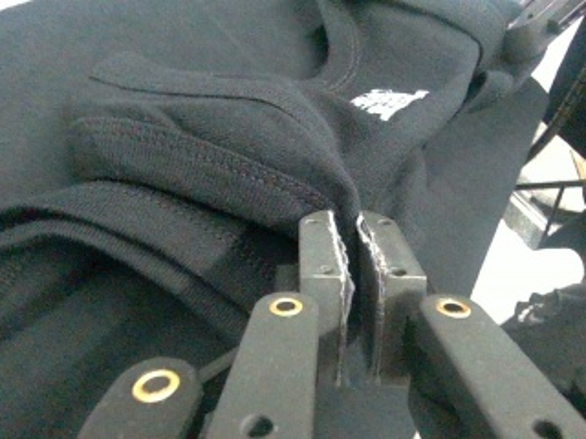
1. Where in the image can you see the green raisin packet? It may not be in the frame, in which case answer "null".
null
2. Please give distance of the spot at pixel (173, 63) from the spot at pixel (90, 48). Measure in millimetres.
31
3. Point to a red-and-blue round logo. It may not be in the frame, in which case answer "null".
null
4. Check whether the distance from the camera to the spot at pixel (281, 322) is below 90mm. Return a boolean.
true
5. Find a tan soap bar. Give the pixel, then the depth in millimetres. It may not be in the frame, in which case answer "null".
null
